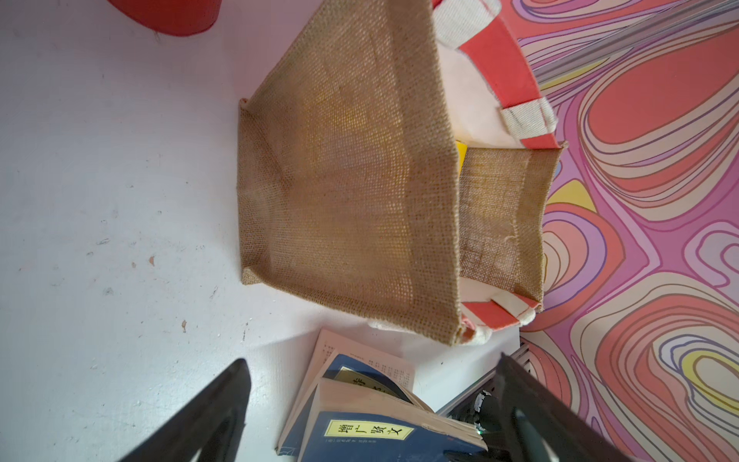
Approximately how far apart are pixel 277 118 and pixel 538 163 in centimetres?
26.5

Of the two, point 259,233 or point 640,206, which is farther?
point 640,206

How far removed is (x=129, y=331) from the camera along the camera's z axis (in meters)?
0.220

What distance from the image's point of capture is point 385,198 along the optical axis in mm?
148

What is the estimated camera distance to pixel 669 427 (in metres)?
0.562

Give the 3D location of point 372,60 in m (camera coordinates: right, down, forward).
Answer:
(0.001, -0.086, 0.143)

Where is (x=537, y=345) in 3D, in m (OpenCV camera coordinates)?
(0.490, 0.324, 0.756)

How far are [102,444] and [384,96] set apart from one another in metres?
0.326

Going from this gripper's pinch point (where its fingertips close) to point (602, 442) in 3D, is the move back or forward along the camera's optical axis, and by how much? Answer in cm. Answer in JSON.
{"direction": "back", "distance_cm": 3.7}

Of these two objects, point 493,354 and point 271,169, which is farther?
point 493,354

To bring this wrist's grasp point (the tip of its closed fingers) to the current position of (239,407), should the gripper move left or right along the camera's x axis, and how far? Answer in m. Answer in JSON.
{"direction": "left", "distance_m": 0.045}

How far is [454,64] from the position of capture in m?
0.200

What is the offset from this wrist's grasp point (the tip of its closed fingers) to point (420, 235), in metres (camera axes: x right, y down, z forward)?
(0.026, -0.046, 0.039)

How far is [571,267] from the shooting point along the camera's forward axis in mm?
697

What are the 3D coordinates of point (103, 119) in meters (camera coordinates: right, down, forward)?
(-0.224, -0.084, 0.216)

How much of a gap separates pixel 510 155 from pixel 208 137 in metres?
0.325

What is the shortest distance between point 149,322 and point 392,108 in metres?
0.266

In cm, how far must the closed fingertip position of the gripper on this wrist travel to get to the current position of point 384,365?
34.1

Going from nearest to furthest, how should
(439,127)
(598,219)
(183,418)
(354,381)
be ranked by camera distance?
(183,418)
(439,127)
(354,381)
(598,219)

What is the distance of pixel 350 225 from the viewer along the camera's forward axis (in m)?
0.167

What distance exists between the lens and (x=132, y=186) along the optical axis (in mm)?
226

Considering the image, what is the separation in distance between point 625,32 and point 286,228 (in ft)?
2.895

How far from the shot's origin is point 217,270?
10.42 inches

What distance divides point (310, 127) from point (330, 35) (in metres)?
0.061

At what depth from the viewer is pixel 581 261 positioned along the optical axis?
680mm

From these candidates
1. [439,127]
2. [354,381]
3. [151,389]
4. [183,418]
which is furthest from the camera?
[354,381]

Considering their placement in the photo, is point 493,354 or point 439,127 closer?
point 439,127
